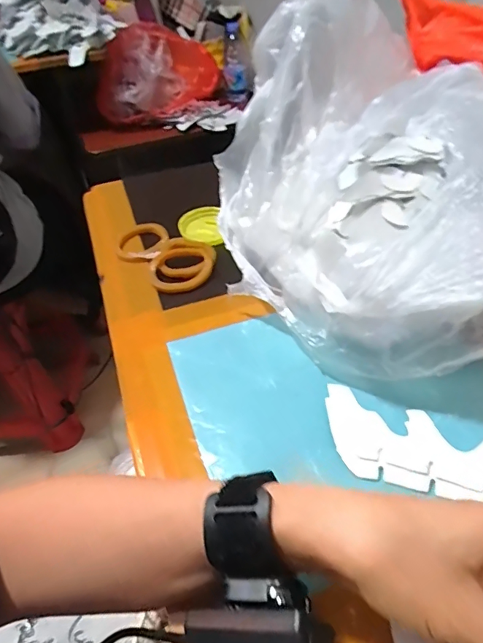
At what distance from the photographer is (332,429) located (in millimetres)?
330

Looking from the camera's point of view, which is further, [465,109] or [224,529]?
[465,109]

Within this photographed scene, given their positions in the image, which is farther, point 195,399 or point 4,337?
point 4,337

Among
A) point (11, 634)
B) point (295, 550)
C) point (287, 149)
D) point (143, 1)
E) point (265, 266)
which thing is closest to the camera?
point (295, 550)

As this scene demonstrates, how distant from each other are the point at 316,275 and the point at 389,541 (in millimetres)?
183

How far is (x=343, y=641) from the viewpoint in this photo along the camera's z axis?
244 mm

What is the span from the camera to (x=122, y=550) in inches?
9.44

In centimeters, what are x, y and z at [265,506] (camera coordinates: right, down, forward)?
(1.2, 9.0, 21.8)

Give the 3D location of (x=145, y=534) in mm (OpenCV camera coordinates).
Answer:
(-50, 111, 236)

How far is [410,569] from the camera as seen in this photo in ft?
0.628

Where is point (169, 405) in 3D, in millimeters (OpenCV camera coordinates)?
(-58, 68, 362)

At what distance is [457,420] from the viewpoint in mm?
335

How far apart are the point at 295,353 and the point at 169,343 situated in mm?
112

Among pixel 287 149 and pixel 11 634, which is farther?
pixel 11 634

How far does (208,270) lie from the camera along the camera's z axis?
46.3 centimetres

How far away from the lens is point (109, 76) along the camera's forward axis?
116.7 centimetres

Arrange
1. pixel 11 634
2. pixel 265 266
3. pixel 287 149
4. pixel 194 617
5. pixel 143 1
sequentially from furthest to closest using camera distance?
pixel 143 1 > pixel 11 634 > pixel 287 149 > pixel 265 266 > pixel 194 617

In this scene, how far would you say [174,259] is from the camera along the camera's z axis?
18.42 inches

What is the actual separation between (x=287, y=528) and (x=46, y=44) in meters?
1.221

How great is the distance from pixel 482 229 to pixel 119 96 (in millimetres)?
1100

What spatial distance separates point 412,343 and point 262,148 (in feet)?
0.799

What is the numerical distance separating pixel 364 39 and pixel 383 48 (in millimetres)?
68

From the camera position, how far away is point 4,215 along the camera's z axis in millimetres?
742
